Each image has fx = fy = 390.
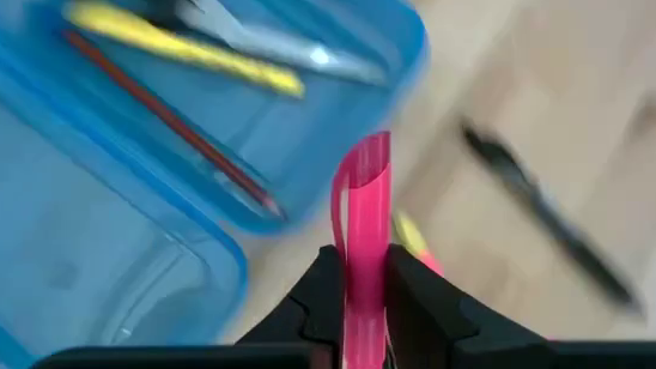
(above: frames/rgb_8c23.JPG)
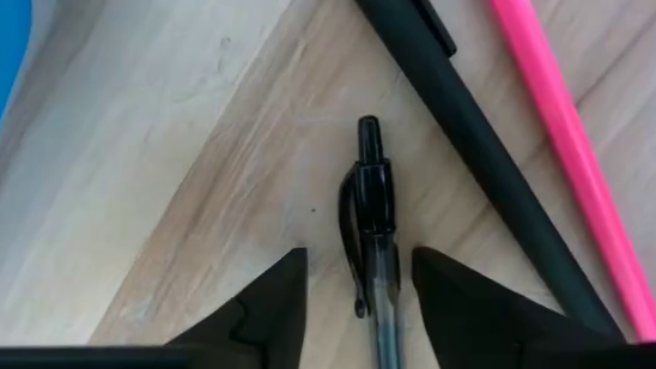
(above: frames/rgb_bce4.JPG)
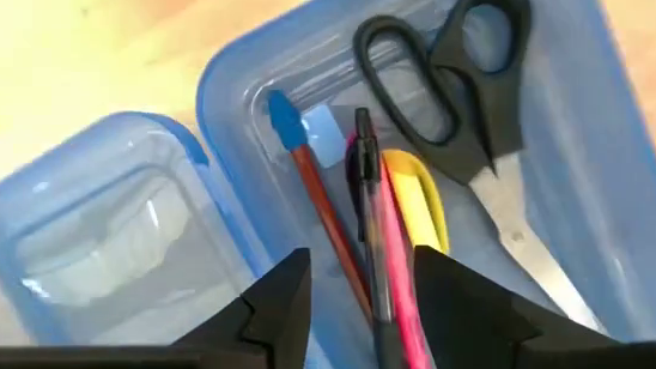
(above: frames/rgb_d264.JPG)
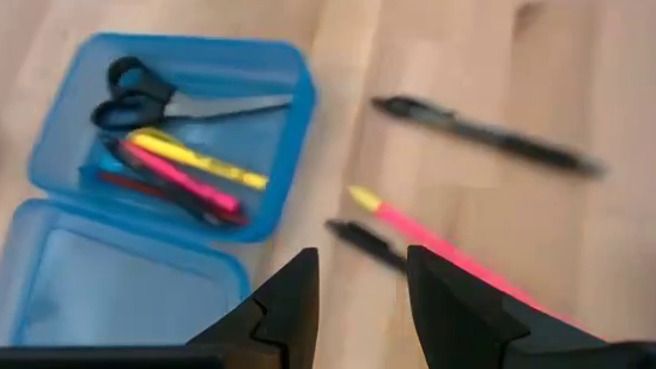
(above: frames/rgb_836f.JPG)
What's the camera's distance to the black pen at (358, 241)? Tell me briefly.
0.235 meters, roughly.
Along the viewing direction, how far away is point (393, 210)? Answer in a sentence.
It's 0.238 meters away.
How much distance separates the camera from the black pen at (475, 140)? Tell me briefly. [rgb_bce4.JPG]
Somewhere near 0.079 meters.
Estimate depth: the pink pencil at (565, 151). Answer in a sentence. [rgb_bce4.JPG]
It's about 0.080 meters away.
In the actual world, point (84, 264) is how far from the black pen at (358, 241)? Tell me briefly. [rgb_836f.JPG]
Straight line: 0.219 meters.
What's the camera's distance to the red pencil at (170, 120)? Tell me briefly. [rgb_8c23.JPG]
Roughly 0.212 meters from the viewpoint.
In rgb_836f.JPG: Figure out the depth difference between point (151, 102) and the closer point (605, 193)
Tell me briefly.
About 0.102 meters.
